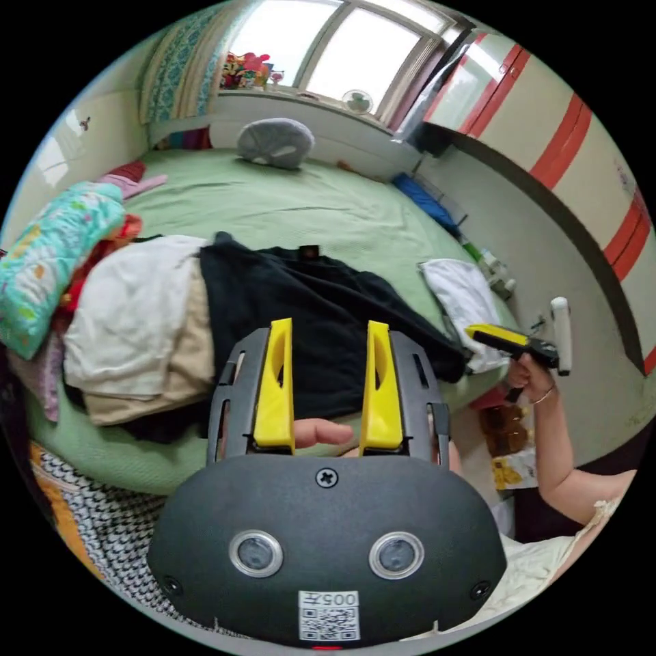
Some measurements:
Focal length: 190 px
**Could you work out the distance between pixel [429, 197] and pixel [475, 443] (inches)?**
Just about 79.9 inches.

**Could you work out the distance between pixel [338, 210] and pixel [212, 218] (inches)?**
Just about 20.5 inches.

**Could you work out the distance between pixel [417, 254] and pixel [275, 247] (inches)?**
Just about 24.3 inches.

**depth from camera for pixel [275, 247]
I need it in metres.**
Around 0.441 metres.

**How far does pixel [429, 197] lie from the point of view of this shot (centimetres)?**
I'd estimate 130.7 centimetres.

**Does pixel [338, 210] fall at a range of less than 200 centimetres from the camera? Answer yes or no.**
yes

